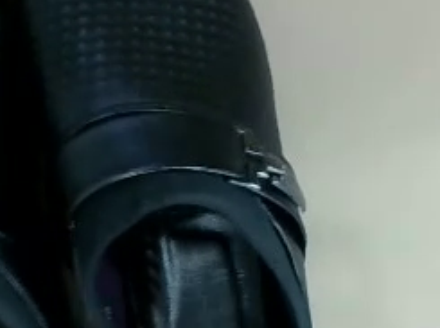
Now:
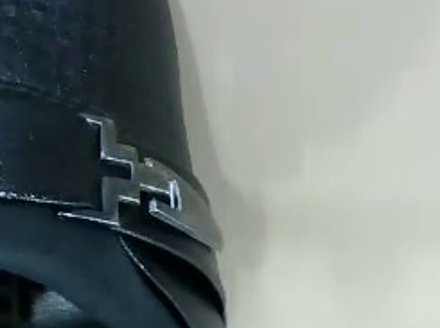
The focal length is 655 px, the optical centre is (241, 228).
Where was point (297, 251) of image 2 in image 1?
[347, 211]
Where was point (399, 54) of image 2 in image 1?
[406, 77]
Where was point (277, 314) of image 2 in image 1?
[335, 255]
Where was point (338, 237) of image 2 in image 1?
[373, 200]
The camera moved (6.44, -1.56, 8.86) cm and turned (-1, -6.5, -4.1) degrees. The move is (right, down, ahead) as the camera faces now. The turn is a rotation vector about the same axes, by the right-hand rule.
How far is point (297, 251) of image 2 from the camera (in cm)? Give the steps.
Match in image 1: (347, 211)
Lens distortion: small
With the camera's turn undone = (347, 211) rotated by (1, 6.5, 4.1) degrees = (426, 210)
Disparity in x = 426 − 297 = 129 px
Pixels from centre = 426 − 241 = 185 px
Depth = (focal length × move right − pixels from centre × move ahead) ÷ disparity = (655 × 6.44 − 185 × 8.86) ÷ 129 = (4218.2 − 1639.1) ÷ 129 = 2579.1 ÷ 129 = 20.0 cm
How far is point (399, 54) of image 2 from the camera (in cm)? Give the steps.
Match in image 1: (406, 77)
Lens distortion: too large to triangulate
Estimated depth ≈ 18.4 cm
